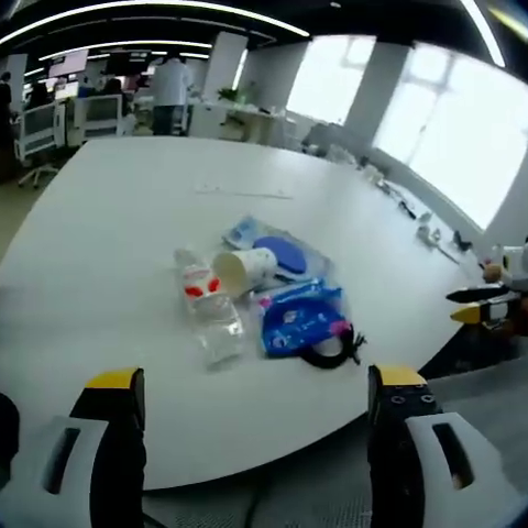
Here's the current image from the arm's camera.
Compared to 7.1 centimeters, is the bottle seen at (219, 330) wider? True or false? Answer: false
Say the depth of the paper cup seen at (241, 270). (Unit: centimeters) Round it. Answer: 31
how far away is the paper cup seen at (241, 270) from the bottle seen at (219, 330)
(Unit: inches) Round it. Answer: 3
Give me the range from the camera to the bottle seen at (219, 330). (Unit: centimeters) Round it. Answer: 27
